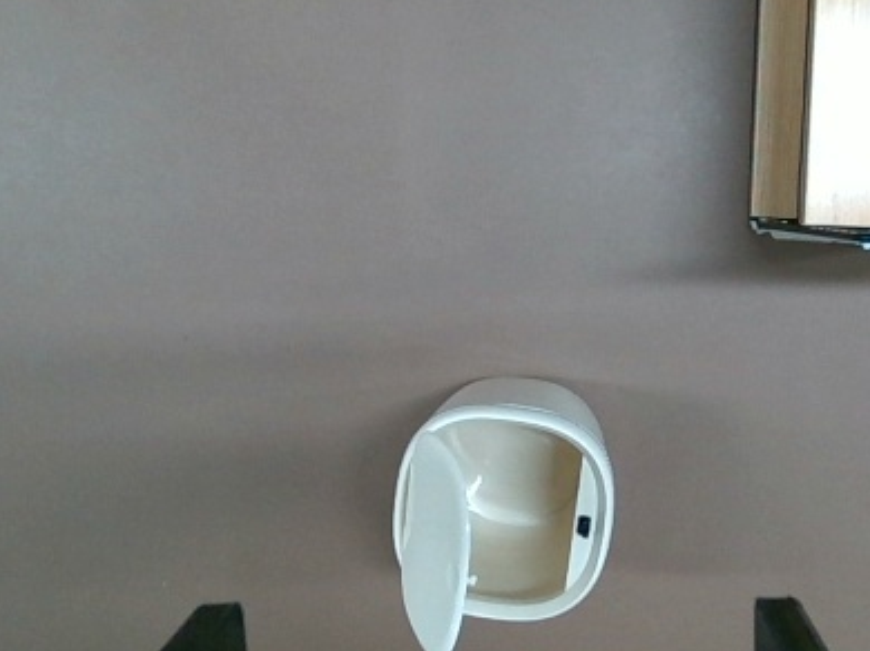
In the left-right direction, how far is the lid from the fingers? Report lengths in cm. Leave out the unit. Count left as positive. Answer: +6.8
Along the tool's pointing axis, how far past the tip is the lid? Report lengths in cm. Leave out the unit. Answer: 34.8
